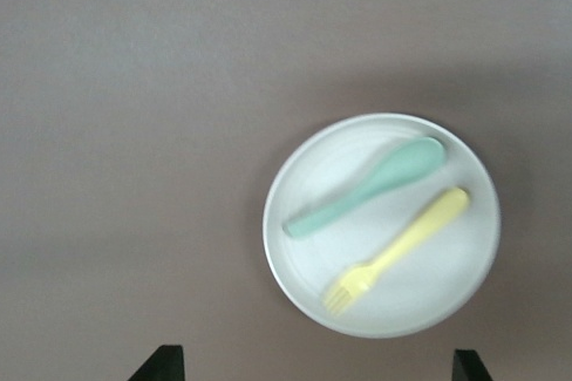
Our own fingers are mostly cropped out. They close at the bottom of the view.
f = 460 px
Should the jaws be shifted right to match up with the plate at (421, 293)? Answer yes or no.
Answer:
Yes
How far must the jaws travel forward to reach the level of the plate at (421, 293)?
Answer:
Close to 25.3 centimetres.
